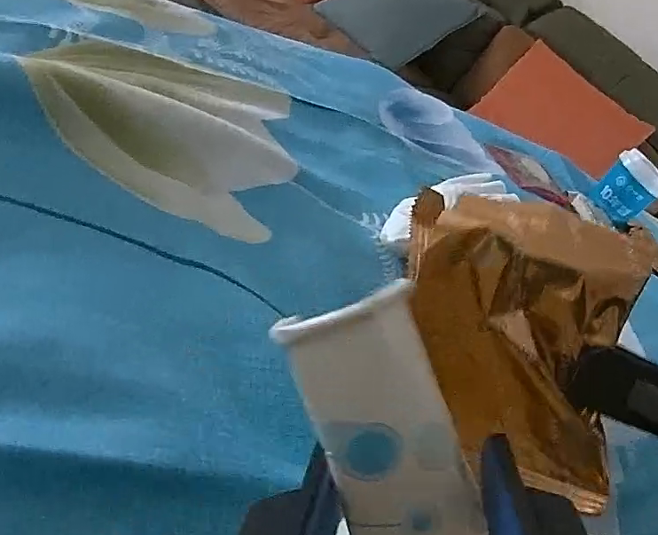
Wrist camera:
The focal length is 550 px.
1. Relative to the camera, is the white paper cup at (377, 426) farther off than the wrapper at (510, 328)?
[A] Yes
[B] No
[B]
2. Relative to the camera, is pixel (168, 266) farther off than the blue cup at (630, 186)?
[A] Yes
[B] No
[B]
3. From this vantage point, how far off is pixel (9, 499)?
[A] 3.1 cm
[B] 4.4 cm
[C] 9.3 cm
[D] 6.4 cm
[C]
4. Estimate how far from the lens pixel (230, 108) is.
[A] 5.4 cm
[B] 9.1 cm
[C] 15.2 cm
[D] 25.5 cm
[D]
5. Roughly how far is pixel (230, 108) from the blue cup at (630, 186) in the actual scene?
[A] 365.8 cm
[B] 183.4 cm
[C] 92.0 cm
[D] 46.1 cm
[D]
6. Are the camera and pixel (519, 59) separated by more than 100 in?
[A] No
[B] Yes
[A]
